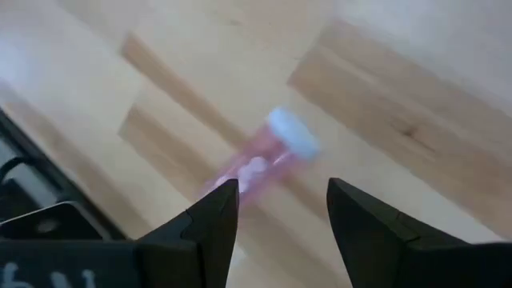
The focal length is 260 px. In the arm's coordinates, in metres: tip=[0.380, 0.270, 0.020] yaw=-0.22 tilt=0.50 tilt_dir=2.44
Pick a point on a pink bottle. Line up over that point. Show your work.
Pink bottle: at (268, 156)
Spot straight below the gripper: (301, 177)
Error right in the image ~ -0.017 m
Error up in the image ~ 0.009 m
Image right, in the arm's axes = (cos(yaw), sin(yaw)) = (cos(-0.22), sin(-0.22)) = (0.976, -0.218)
Image up, in the arm's axes = (-sin(yaw), cos(yaw)) = (0.218, 0.976)
Move = error right * image right + error up * image up = -0.017 * (0.976, -0.218) + 0.009 * (0.218, 0.976) = (-0.015, 0.012) m
New position = tip + move = (0.380, 0.270) + (-0.015, 0.012) = (0.365, 0.282) m
Length of the move = sqrt((-0.015)**2 + 0.012**2) = 0.019 m
Lined up before moving (within 0.02 m)? 0.019 < 0.02, so yes
